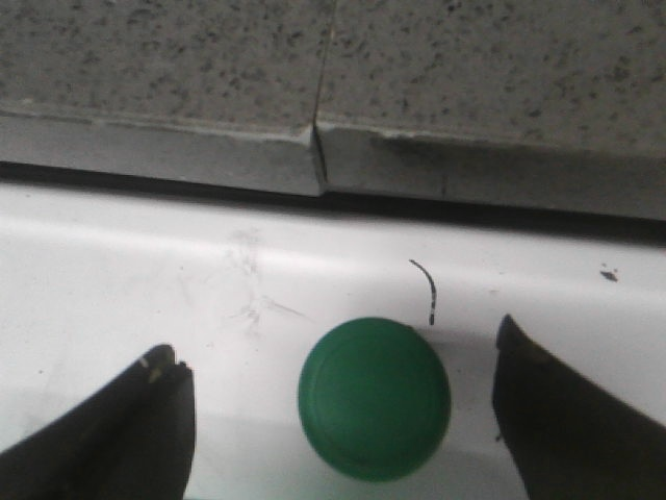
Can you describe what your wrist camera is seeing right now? A round green object sits on a white surface between the two dark fingers of my gripper. The white surface has some dark marks and smudges on it. Along the top is a grey speckled edge made of two slabs meeting at a seam.
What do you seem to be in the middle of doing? I seem to be lining up my gripper to pick up the round green object.
how about the green cap @ (376,398), up or down from the tool axis in the gripper cam? down
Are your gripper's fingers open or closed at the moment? Open
Need the left-right offset of the dark scuff @ (433,291) wrt the fingertips. Roughly is fine. 4 centimeters to the right
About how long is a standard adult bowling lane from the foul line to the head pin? About 18 metres (60 feet)
